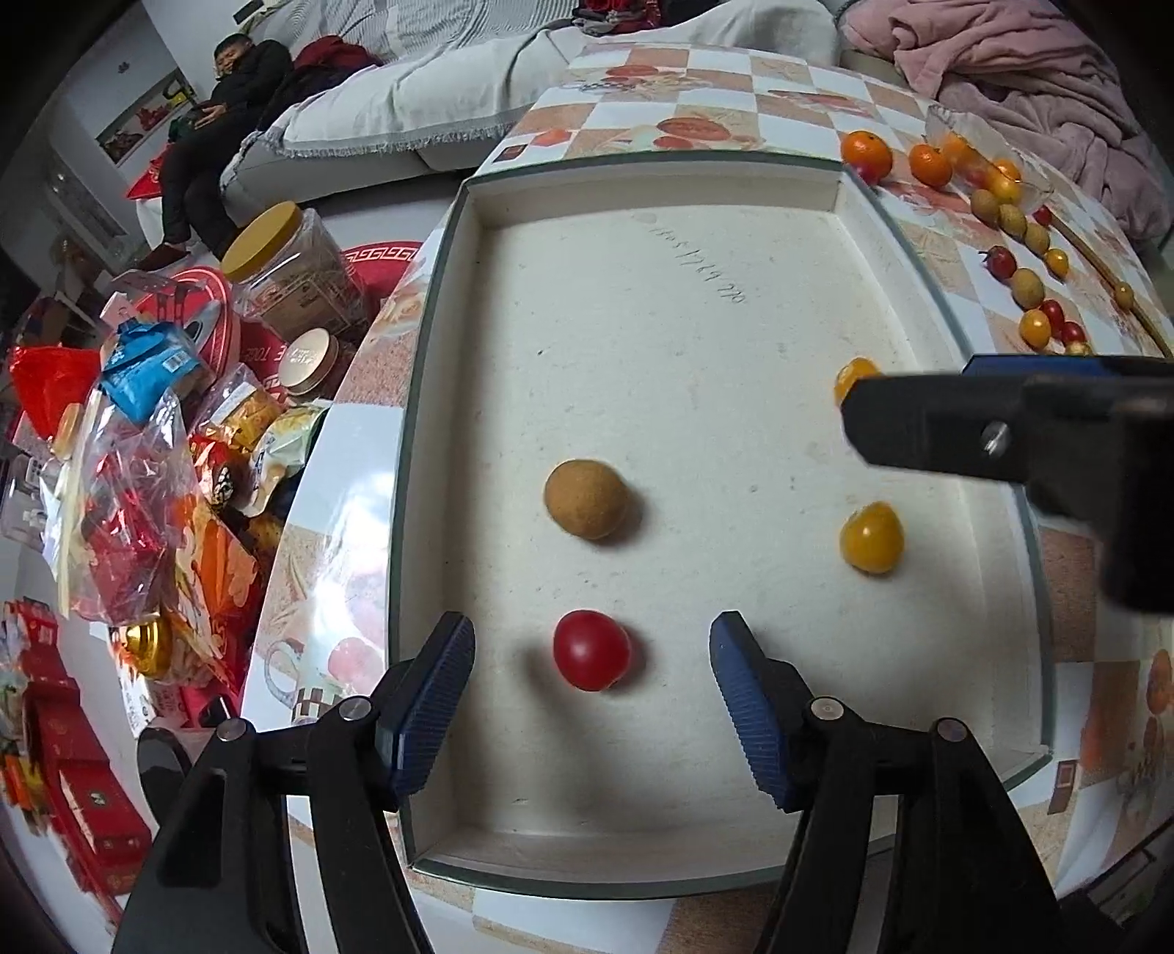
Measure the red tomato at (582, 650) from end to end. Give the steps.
Physical span ≈ 2.2 cm
Opposite edges: (553, 650), (631, 650)
Span in pixels = 631 − 553 = 78 px
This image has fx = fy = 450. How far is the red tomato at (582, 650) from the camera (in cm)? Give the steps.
Distance from the camera = focal length × physical span / span in pixels = 450 × 2.2 / 78 = 12.7 cm
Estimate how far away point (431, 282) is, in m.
0.158
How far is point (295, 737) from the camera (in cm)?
6.7
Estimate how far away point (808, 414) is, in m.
0.153
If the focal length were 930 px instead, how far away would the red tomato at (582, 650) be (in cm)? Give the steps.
Distance from the camera = focal length × physical span / span in pixels = 930 × 2.2 / 78 = 26.2 cm
